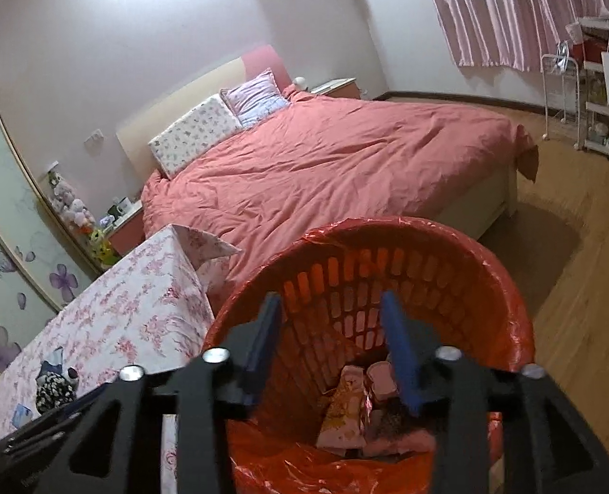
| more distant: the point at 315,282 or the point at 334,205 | the point at 334,205 |
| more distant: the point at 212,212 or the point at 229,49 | the point at 229,49 |
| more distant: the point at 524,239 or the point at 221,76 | the point at 221,76 |
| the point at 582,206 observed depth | 88.6 cm |
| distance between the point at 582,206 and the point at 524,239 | 39.9 cm |
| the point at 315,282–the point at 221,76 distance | 231.2 cm |
